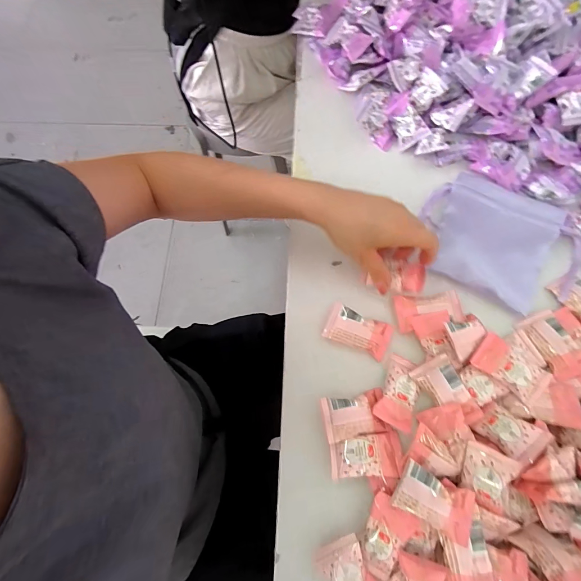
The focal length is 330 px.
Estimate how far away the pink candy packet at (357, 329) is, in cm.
35.6
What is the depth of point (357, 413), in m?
0.320
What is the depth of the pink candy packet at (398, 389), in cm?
33.3
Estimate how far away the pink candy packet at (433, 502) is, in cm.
28.3
